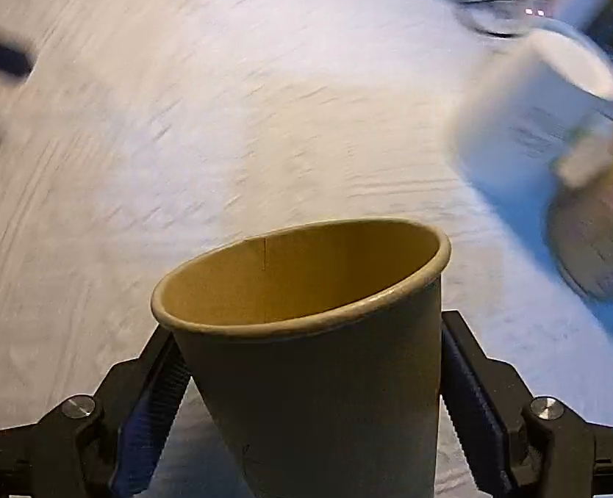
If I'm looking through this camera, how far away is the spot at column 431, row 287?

8.5 cm.

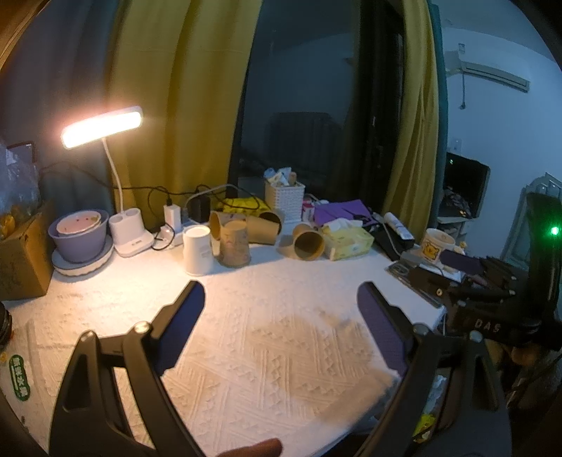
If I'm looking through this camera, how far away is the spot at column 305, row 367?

24.0 cm.

